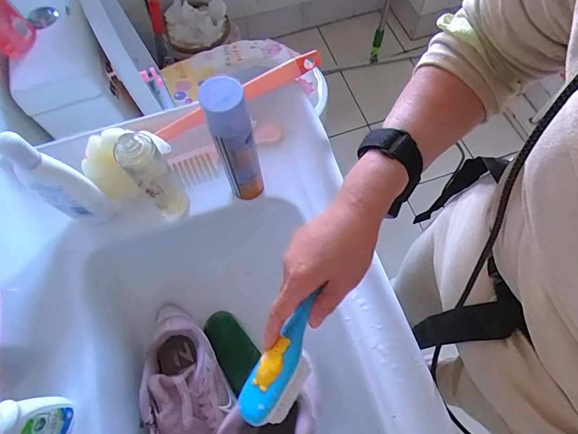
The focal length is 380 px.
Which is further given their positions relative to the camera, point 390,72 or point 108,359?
point 390,72

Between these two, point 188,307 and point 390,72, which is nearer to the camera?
point 188,307

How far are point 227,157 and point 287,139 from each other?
0.145 m

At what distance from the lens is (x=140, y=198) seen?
49.7 cm

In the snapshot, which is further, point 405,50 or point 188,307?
point 405,50

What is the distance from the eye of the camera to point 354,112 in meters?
1.527

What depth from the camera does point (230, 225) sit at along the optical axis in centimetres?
52.4

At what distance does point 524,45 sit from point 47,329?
21.56 inches

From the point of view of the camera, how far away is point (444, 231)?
1.602 feet

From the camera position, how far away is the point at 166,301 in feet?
1.722

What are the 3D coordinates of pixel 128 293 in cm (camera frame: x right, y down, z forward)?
(-20.8, 9.9, 50.2)

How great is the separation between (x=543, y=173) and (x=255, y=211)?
1.189ft

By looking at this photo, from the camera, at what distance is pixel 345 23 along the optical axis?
1.659 m

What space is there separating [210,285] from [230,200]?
0.125 metres

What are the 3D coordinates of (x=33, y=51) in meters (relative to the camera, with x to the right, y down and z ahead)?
(-0.435, -0.282, 0.659)

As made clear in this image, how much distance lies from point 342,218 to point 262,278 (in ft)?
0.861

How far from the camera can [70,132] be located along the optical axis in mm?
716

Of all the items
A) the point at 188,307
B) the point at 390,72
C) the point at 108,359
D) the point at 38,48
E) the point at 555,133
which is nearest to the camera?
the point at 555,133

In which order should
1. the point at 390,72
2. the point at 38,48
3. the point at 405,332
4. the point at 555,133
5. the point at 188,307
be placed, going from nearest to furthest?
1. the point at 555,133
2. the point at 405,332
3. the point at 188,307
4. the point at 38,48
5. the point at 390,72

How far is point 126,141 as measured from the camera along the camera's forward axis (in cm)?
39.4

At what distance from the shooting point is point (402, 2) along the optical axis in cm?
138.3

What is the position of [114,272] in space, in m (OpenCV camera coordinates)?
(-0.222, 0.070, 0.492)

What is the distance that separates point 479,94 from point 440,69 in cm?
4.1
